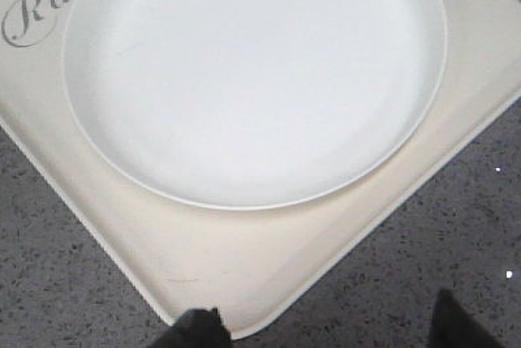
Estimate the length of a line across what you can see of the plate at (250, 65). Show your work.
Physical span ~ 18.1 cm
Opposite edges: (63, 67), (443, 67)
Apparent span = 443 - 63 = 380 px
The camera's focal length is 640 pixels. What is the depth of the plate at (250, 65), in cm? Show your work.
Distance = focal length * physical span / apparent span = 640 * 18.1 / 380 = 30.5 cm
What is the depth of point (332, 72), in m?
0.318
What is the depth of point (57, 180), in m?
0.296
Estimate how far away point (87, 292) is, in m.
0.284
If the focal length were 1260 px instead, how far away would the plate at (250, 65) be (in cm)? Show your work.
Distance = focal length * physical span / apparent span = 1260 * 18.1 / 380 = 60.0 cm
